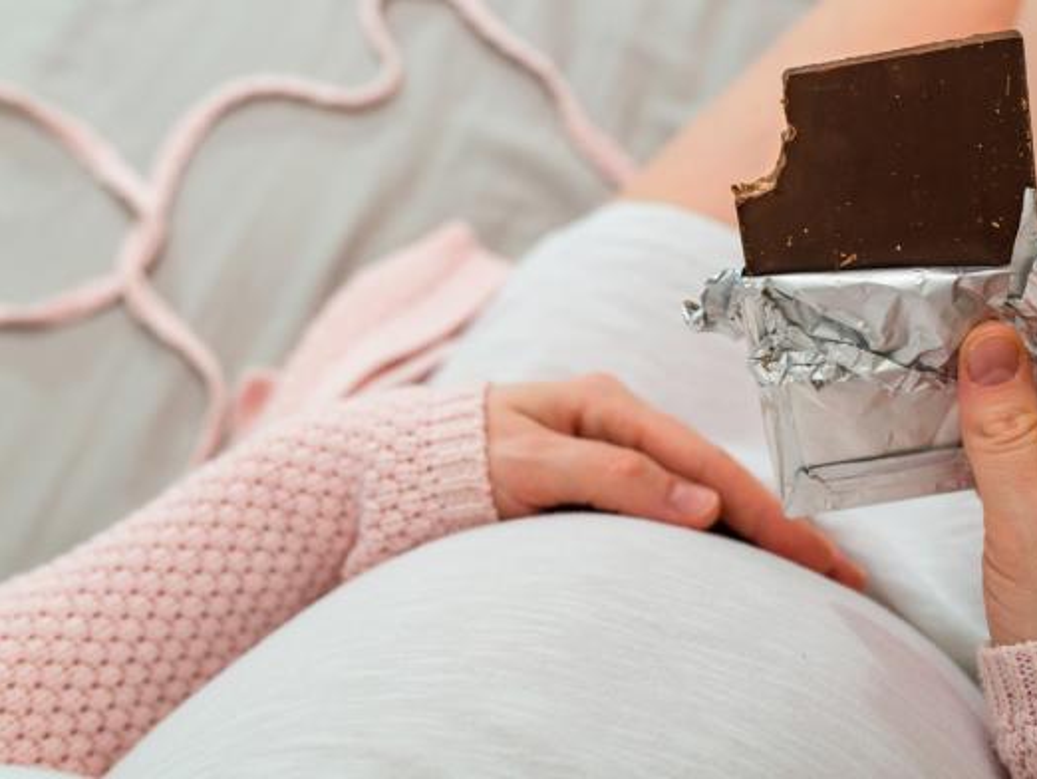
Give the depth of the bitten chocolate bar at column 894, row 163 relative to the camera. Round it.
0.50m.
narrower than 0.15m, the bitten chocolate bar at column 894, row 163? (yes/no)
Yes.
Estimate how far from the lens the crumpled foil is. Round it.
0.52m.
